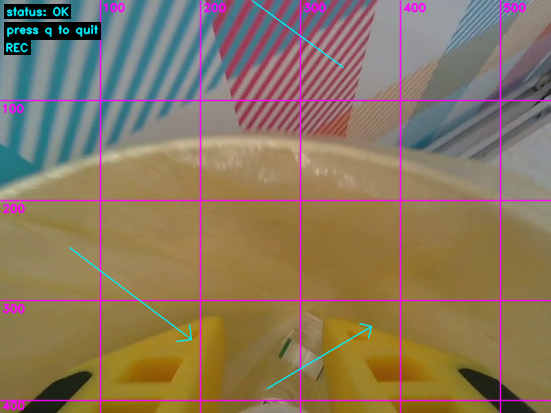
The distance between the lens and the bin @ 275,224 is 13.6 cm.
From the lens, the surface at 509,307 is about 11.0 cm away.
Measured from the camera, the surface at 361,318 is 20.1 cm away.
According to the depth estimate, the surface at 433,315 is 14.7 cm from the camera.
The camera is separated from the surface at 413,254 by 12.2 cm.
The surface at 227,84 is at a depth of 15.6 cm.
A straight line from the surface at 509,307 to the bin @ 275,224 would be 8.5 cm long.
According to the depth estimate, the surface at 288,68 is 17.1 cm from the camera.
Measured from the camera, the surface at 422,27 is 21.1 cm away.
